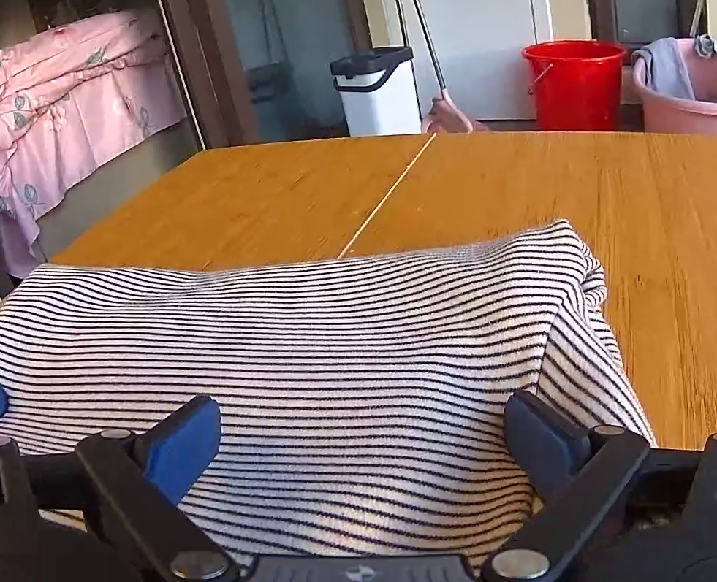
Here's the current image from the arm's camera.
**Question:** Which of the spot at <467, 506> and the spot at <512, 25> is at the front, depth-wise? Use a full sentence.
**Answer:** In the depth comparison of the spot at <467, 506> and the spot at <512, 25>, the closer one is the spot at <467, 506>.

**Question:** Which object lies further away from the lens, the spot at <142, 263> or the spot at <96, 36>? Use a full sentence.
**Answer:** Between the spot at <142, 263> and the spot at <96, 36>, the object deeper in the scene is the spot at <96, 36>.

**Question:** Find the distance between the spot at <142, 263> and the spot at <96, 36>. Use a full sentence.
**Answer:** The actual distance between the spot at <142, 263> and the spot at <96, 36> is close to 1466 mm.

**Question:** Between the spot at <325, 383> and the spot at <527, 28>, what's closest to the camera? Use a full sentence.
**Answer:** Of the spot at <527, 28> and the spot at <325, 383>, the one nearer the lens is the spot at <325, 383>.

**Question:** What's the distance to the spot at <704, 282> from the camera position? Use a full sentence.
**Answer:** The spot at <704, 282> appears at a camera distance of 221 mm.

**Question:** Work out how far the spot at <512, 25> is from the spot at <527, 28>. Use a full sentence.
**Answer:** The distance separating the spot at <512, 25> and the spot at <527, 28> is roughly 54 mm.

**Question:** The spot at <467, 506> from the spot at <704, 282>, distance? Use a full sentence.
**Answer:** As the crow flies, the spot at <467, 506> to the spot at <704, 282> is 177 mm.

